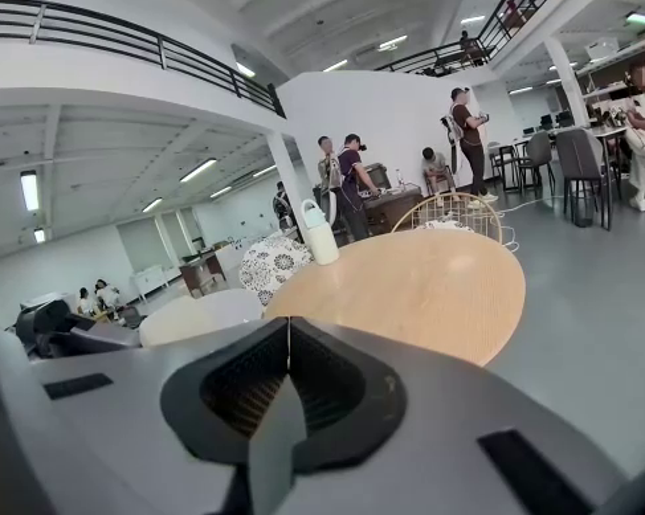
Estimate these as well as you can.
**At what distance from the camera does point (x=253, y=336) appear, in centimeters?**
Depth: 8.8 cm.

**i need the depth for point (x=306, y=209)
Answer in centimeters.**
Roughly 60.0 cm from the viewpoint.

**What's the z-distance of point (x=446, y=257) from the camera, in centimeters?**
About 44.2 cm.

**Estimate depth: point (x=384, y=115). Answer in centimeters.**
I'd say 297.5 cm.

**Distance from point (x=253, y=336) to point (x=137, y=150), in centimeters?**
Roughly 358.4 cm in a straight line.

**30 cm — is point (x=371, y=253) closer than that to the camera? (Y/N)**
N

